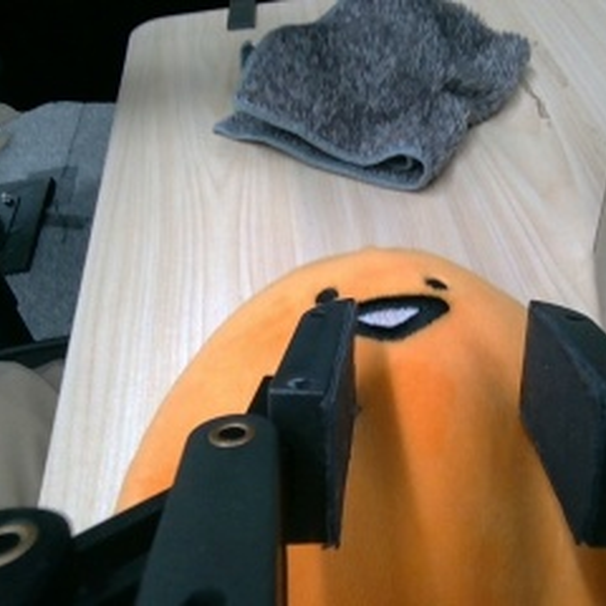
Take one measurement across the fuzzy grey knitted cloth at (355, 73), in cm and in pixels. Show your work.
True size ≈ 13.2 cm
Opposite edges: (262, 43), (485, 117)
Size in pixels = √((485 − 262)² + (117 − 43)²) = 235 px
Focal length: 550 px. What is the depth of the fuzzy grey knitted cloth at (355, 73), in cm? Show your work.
Distance from the camera = focal length × true size ÷ size in pixels = 550 × 13.2 ÷ 235 = 30.9 cm
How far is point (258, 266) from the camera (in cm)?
26.9
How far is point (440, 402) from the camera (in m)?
0.088
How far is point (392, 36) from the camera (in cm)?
33.1
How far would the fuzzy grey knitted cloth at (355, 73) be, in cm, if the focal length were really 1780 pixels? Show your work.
Distance from the camera = focal length × true size ÷ size in pixels = 1780 × 13.2 ÷ 235 = 100.0 cm
